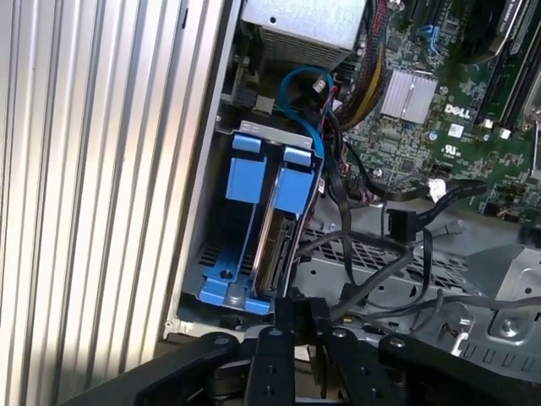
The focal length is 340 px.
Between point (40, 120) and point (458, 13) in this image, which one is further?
point (40, 120)

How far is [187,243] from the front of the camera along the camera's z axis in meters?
0.20

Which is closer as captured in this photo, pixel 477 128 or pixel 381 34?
pixel 381 34

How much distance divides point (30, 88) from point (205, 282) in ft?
0.94

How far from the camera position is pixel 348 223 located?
0.25 m

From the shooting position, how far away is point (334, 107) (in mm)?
281

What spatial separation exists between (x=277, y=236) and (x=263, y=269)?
0.03m

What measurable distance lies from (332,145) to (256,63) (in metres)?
0.09

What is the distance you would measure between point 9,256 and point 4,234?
2.7 centimetres

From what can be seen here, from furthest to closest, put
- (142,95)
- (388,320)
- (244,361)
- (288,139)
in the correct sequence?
1. (142,95)
2. (388,320)
3. (288,139)
4. (244,361)

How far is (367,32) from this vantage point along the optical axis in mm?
243

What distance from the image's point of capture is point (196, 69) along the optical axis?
0.34 m

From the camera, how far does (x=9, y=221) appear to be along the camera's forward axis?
1.223 ft

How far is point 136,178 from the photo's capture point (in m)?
0.36

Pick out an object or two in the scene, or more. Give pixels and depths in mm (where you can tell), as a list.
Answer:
- loose connector (397, 223): 156 mm
- blue wire (296, 85)

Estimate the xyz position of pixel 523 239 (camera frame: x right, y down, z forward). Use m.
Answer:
(0.279, 0.036, 0.365)

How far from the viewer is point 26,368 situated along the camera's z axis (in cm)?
41.6

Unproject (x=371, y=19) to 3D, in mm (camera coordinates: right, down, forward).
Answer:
(72, -135, 238)
